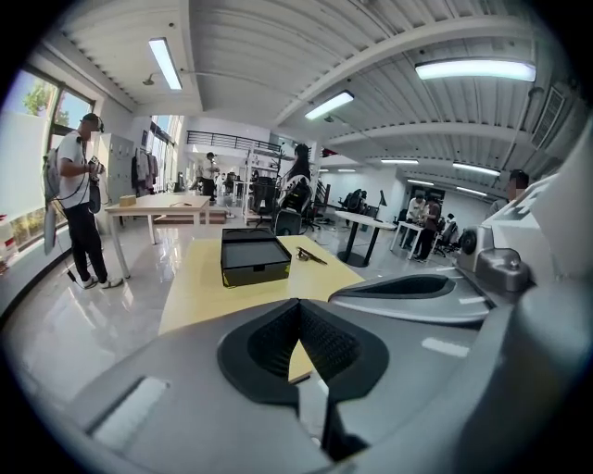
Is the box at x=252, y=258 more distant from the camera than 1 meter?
no
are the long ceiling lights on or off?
switched on
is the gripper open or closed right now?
the gripper is open, with a gap between its fingers.
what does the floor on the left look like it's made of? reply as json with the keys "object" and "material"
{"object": "floor", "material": "glossy tile"}
